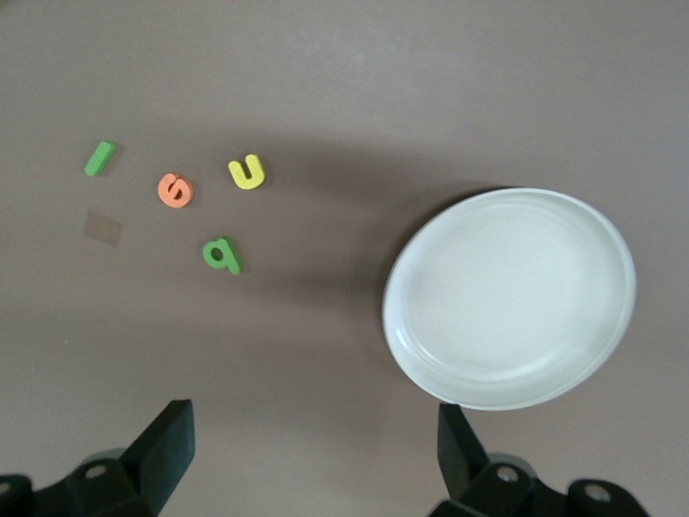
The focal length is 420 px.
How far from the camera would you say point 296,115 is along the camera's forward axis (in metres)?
0.311

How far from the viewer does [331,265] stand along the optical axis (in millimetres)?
351

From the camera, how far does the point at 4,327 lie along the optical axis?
1.249ft

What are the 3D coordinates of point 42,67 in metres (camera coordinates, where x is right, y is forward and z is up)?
(-0.225, 0.304, 0.142)

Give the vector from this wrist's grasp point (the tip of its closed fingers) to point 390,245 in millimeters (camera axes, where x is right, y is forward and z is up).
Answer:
(46, 179, 72)

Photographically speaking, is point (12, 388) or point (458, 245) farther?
point (12, 388)

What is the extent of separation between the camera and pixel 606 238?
32.1 cm

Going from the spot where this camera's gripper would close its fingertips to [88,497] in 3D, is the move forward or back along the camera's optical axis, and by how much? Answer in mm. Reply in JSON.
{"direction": "back", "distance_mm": 68}

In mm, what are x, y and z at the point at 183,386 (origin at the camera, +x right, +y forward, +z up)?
(-157, 397, -121)

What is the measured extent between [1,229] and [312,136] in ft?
0.907

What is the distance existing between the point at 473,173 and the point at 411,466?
0.971ft

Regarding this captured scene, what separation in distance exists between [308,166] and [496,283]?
0.182 m

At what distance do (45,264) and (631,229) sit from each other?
493mm

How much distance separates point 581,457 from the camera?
0.411 meters

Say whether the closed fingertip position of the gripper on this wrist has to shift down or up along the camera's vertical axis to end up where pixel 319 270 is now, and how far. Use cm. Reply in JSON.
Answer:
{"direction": "up", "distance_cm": 5.1}

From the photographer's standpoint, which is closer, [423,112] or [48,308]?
[423,112]

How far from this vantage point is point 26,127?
319mm

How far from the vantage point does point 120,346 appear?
1.261 ft

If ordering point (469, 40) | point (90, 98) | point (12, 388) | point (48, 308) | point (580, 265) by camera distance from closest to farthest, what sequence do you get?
point (469, 40), point (90, 98), point (580, 265), point (48, 308), point (12, 388)

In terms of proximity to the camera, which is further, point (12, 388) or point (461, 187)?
point (12, 388)

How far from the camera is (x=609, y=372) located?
37.8 centimetres

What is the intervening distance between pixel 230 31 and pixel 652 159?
0.328 meters

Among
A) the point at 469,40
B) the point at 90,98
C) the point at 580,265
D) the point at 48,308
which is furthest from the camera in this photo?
the point at 48,308

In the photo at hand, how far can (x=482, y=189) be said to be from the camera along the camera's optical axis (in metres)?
0.326

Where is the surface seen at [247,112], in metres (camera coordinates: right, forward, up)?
(-0.075, 0.312, 0.111)

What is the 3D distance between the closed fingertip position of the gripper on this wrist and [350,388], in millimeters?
236

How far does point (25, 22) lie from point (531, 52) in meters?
0.360
